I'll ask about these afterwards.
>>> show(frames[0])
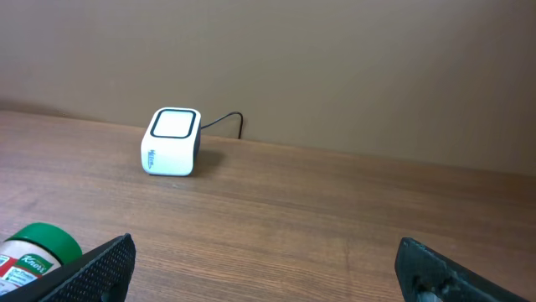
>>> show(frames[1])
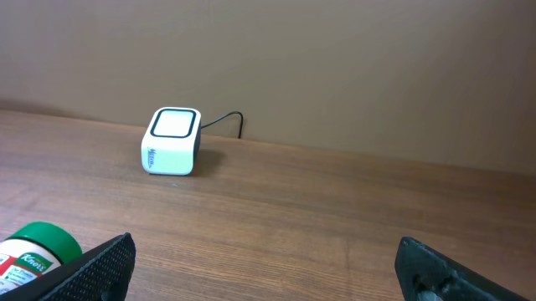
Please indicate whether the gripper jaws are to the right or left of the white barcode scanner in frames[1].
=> Right.
